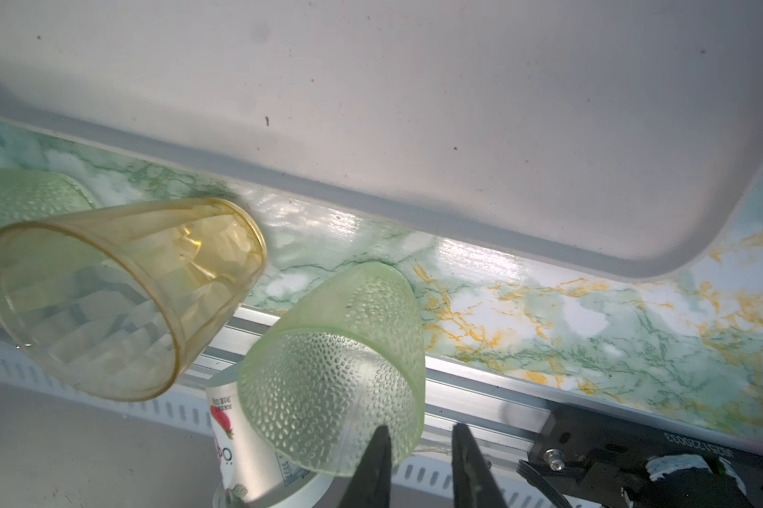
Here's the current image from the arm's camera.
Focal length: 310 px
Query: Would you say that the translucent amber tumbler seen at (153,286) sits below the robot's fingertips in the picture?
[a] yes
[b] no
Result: b
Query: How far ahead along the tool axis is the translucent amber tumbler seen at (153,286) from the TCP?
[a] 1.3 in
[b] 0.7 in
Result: a
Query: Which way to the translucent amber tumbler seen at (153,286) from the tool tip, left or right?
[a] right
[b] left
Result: b
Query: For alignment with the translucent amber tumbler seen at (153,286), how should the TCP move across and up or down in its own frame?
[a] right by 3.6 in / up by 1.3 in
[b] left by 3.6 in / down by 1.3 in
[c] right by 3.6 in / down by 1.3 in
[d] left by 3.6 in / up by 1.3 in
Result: d
